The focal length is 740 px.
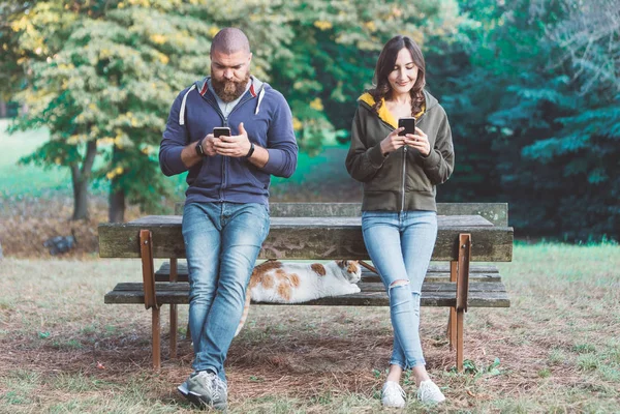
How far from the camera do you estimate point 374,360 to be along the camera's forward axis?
4.65 m

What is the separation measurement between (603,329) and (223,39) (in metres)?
3.43

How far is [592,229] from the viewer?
17.9m

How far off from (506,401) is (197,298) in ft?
5.51

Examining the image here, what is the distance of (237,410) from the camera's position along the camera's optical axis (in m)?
3.71

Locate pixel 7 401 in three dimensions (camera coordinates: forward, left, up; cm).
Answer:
(389, 158, -102)

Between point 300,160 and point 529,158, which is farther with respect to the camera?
point 300,160

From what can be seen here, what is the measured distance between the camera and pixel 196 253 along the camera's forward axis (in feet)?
13.1

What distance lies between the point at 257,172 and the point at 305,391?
1246 millimetres

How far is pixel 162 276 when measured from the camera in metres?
5.07

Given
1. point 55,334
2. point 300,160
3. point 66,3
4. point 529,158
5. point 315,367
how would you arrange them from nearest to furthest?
point 315,367 < point 55,334 < point 66,3 < point 529,158 < point 300,160

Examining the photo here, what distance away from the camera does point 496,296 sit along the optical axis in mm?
4289

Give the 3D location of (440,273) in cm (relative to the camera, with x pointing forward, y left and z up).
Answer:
(530, -93, -48)

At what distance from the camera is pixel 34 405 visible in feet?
12.5

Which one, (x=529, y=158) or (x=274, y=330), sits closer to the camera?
(x=274, y=330)

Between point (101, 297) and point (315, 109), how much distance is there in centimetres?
1384

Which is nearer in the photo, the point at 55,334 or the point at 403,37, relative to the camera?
the point at 403,37

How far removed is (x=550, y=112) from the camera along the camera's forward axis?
18.2 metres

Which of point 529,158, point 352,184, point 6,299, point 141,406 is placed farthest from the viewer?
point 352,184

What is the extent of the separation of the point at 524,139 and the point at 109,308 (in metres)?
14.8

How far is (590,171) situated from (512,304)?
39.4ft

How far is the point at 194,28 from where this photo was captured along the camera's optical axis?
46.8 feet

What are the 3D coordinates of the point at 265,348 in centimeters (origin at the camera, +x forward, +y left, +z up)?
(504, 30, -96)
